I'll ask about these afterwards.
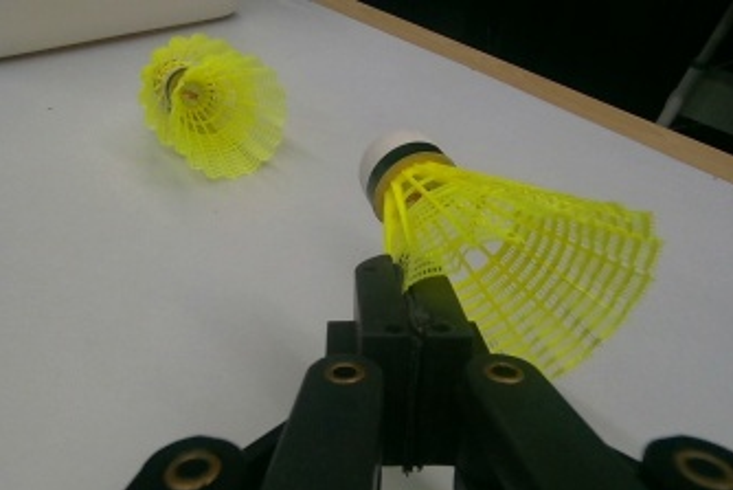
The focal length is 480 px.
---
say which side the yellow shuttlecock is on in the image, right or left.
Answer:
left
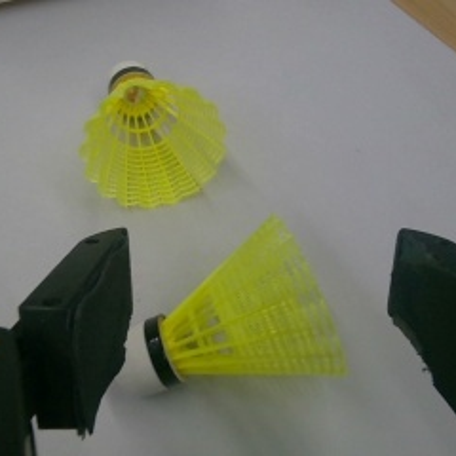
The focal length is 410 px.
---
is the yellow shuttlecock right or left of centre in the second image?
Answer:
left
